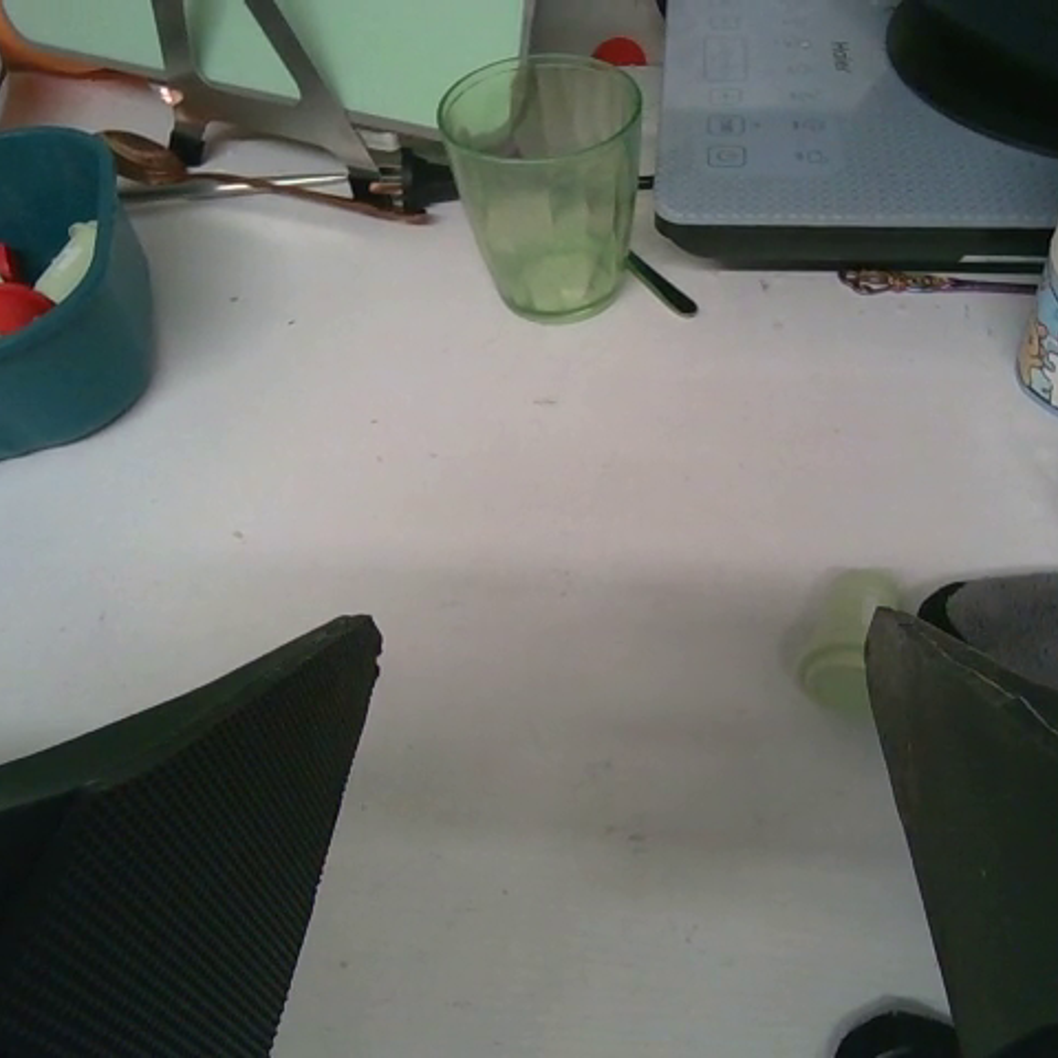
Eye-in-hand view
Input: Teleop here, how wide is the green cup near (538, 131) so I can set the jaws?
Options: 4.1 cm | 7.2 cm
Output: 7.2 cm
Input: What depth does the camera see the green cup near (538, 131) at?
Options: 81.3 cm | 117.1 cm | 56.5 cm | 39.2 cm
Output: 39.2 cm
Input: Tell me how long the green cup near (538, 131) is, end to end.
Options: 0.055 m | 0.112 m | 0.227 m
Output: 0.112 m
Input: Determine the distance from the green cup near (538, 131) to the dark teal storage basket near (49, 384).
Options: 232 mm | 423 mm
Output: 232 mm
